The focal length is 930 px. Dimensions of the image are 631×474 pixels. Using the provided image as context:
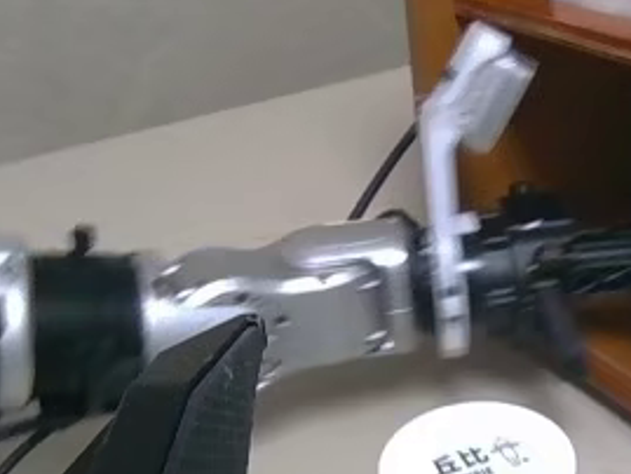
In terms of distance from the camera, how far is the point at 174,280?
0.352 m

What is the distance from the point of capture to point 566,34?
14.61 inches

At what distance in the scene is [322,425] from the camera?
418mm

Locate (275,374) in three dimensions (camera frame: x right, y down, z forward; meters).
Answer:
(-0.015, 0.053, 0.364)

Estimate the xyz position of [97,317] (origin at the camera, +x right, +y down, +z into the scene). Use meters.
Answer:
(-0.075, 0.029, 0.340)

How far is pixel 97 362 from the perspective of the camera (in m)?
0.341

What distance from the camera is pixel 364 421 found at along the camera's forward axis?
1.369ft

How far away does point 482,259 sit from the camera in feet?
1.175

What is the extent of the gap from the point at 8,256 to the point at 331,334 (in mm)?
118

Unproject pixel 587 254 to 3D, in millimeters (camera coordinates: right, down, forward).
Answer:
(109, 7, 360)

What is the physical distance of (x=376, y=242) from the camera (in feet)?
1.202

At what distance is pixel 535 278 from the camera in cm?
35.7

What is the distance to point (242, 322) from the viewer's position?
10.6cm
